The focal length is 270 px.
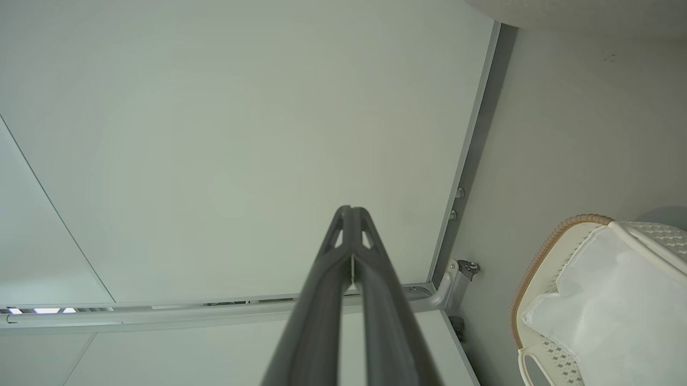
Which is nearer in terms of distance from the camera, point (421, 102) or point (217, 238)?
point (421, 102)

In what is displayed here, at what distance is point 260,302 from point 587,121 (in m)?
1.026

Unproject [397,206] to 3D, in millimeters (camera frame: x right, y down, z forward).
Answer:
(172, 46, 830)

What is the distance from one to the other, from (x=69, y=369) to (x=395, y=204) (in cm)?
104.9

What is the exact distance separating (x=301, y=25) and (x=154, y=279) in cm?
90.2

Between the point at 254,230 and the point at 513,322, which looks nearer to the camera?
the point at 513,322

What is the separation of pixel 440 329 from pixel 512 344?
21.7cm

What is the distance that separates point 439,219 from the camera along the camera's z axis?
2.859ft

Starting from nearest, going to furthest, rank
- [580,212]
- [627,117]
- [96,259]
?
[627,117]
[580,212]
[96,259]

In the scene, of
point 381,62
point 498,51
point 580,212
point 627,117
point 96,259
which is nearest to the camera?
point 627,117

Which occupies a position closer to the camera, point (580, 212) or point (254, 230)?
point (580, 212)

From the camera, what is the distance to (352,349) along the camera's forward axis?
0.775 m

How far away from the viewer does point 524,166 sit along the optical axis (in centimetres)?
62.1

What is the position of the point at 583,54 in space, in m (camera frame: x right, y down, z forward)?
(0.446, -0.254, 0.466)

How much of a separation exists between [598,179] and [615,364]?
0.295 meters

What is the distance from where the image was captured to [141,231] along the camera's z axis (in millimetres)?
763

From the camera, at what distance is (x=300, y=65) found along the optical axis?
603 mm

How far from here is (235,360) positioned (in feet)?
2.460

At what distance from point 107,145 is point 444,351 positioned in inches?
42.04

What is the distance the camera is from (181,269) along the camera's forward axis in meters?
0.861

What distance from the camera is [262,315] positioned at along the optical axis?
88.1cm

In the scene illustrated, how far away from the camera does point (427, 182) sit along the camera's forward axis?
0.793 meters

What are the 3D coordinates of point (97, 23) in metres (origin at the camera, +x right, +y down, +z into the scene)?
(-0.496, -0.343, 0.505)
